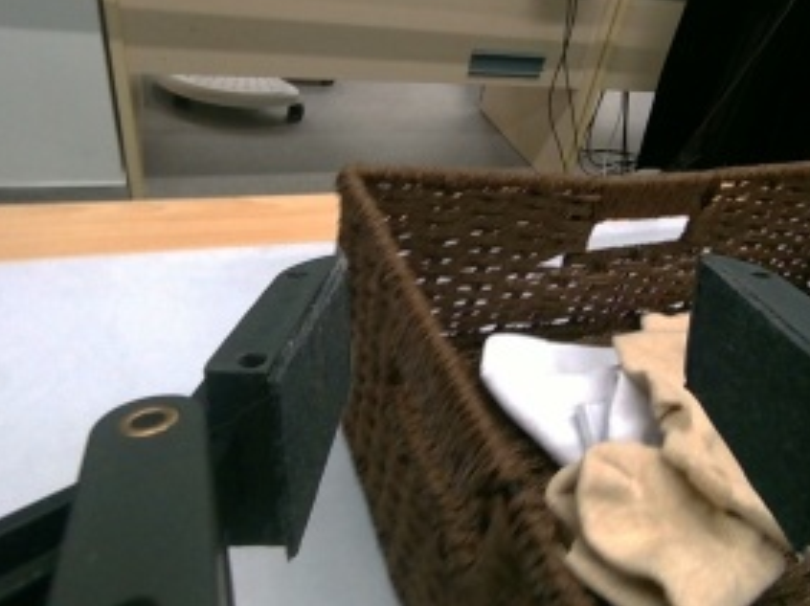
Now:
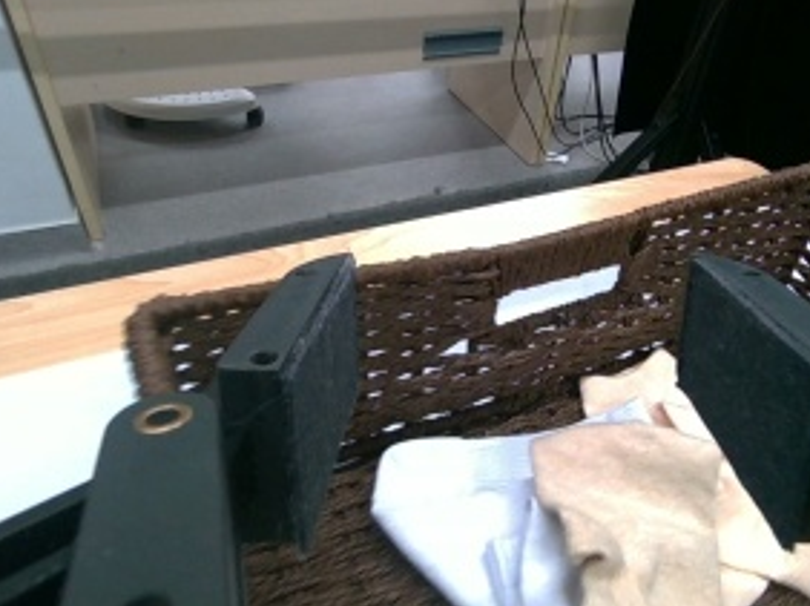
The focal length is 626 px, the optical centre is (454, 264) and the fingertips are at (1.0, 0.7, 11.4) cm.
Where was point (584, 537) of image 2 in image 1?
[668, 391]
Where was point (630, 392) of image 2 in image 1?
[683, 329]
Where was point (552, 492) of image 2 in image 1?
[636, 368]
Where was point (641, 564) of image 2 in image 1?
[704, 429]
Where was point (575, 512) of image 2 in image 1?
[658, 377]
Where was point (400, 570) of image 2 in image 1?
[502, 422]
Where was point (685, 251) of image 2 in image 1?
[740, 216]
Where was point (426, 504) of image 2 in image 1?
[525, 376]
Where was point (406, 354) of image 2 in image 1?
[516, 257]
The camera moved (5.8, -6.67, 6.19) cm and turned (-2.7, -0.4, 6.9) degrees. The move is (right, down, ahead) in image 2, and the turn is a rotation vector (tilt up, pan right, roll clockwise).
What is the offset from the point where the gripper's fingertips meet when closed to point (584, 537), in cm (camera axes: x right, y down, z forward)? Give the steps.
Match in image 1: (668, 391)
Lens distortion: small
Corrected for the turn = (668, 391) rotated by (2.7, 0.4, -6.9) degrees = (683, 334)
Parallax in y = 334 − 537 = -203 px
Pixels from centre = 334 − 264 = 70 px
Depth = (focal length × move down − pixels from centre × move ahead) ÷ parallax = (626 × (-6.67) − 70 × 6.19) ÷ (-203) = (-4175.42 − 433.3) ÷ (-203) = -4608.72 ÷ (-203) = 22.7 cm
Right of the camera = (x − centre x) × depth ÷ focal length = (584 − 454) × 22.7 ÷ 626 = 4.7 cm
Down from the camera = (y − centre y) × depth ÷ focal length = (537 − 264) × 22.7 ÷ 626 = 9.9 cm
From the fingertips = (right, down, depth) − fingertips = (4.7, 9.9, 22.7) − (1.0, 0.7, 11.4) = (3.7, 9.2, 11.3) cm
Between the fingers? no
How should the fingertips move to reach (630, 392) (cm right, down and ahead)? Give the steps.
Match in image 1: (683, 329)
Lens distortion: small
Corrected for the turn = (683, 329) rotated by (2.7, 0.4, -6.9) degrees = (692, 271)
Parallax in y = 271 − 392 = -121 px
Pixels from centre = 271 − 264 = 7 px
Depth = (focal length × move down − pixels from centre × move ahead) ÷ parallax = (626 × (-6.67) − 7 × 6.19) ÷ (-121) = (-4175.42 − 43.33) ÷ (-121) = -4218.75 ÷ (-121) = 34.9 cm
Right of the camera = (x − centre x) × depth ÷ focal length = (630 − 454) × 34.9 ÷ 626 = 9.8 cm
Down from the camera = (y − centre y) × depth ÷ focal length = (392 − 264) × 34.9 ÷ 626 = 7.1 cm
From the fingertips = (right, down, depth) − fingertips = (9.8, 7.1, 34.9) − (1.0, 0.7, 11.4) = (8.8, 6.4, 23.5) cm
Between the fingers? no
